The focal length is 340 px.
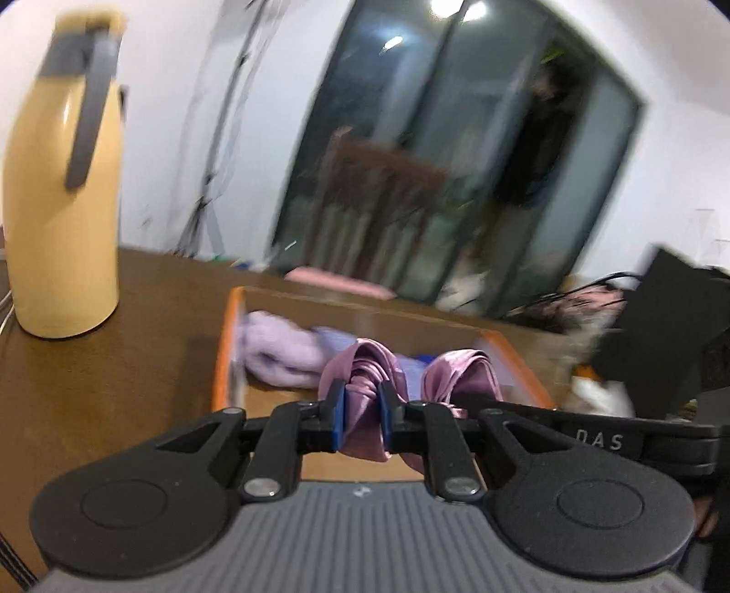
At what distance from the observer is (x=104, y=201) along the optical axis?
0.236 m

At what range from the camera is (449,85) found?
162.5cm

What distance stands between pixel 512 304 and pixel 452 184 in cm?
113.3

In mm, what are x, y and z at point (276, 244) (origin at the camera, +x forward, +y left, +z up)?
(1927, 505, 356)

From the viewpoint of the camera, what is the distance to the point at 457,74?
5.216ft

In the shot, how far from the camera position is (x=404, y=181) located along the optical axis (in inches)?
45.34

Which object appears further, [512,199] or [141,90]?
[512,199]

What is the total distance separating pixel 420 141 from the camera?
178.3 cm

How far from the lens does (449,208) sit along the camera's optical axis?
6.805 ft

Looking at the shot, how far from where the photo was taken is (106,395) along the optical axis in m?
0.229

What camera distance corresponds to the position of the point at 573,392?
1.437 feet

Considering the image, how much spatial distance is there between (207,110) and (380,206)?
1.016m

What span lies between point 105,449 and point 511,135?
7.501 ft

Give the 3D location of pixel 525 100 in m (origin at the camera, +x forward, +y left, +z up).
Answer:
(1.667, -1.008, 1.277)

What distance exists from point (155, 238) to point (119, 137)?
1.425 metres

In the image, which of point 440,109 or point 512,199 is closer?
point 440,109

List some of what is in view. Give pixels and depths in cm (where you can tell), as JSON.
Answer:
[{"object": "satin cloth", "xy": [365, 402], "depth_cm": 14.2}, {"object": "yellow flask", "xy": [59, 182]}]

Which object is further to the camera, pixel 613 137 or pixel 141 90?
pixel 613 137
